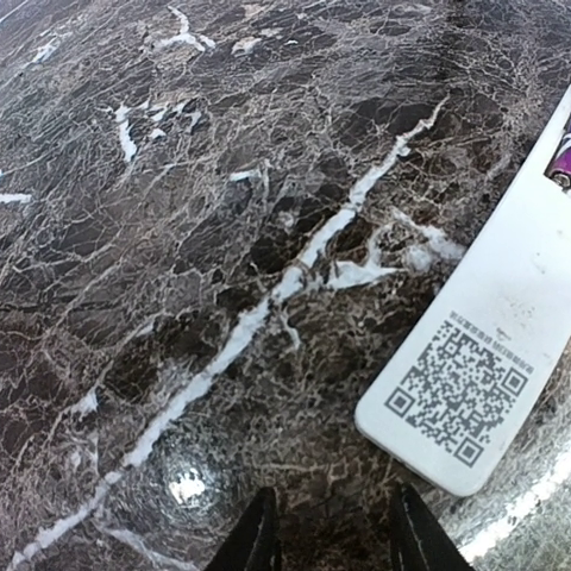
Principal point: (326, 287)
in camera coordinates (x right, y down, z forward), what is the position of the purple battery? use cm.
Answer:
(7.6, -3.8, 10.9)
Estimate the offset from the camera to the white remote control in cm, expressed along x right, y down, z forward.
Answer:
(2.8, 2.6, 8.7)
